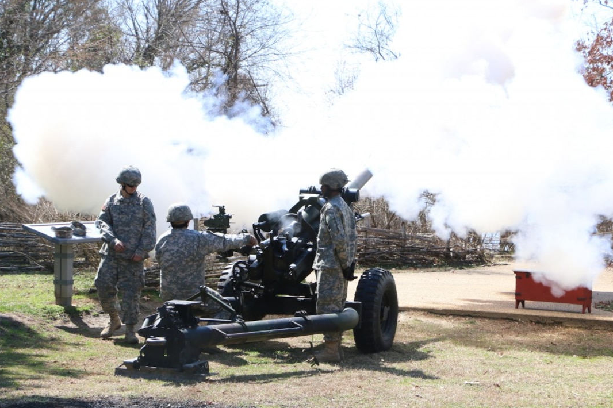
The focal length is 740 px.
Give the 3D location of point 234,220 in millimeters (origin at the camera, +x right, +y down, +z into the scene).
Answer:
(-1177, 270, 12187)

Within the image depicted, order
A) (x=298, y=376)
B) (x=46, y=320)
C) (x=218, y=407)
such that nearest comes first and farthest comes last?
(x=218, y=407) < (x=298, y=376) < (x=46, y=320)

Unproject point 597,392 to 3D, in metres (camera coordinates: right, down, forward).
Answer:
(2.36, 1.53, 6.01)

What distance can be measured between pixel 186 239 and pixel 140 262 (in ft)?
3.35

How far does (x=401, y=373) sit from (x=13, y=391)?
328 centimetres

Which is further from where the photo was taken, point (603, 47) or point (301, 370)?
point (603, 47)

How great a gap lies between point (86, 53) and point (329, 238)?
564 inches

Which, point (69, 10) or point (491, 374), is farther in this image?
point (69, 10)

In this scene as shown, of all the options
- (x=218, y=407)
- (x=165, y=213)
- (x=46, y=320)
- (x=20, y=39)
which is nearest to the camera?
(x=218, y=407)

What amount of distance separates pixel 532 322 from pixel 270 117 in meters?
12.0

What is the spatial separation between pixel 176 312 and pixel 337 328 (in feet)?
5.51

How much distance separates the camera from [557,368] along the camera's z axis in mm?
7032

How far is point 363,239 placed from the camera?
18847mm

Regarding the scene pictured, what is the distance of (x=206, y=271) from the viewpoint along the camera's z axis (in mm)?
12313

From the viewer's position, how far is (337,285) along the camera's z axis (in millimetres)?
7400

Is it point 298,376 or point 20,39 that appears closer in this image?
point 298,376

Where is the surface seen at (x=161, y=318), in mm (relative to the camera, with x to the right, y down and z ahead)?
(-1208, 950, 6169)

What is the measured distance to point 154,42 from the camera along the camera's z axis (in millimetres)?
23268

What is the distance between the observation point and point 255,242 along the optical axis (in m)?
7.75

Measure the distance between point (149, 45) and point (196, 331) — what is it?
1833cm

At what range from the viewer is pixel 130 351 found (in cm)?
740

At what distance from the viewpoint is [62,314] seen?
29.1 ft

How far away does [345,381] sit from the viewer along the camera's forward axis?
620cm
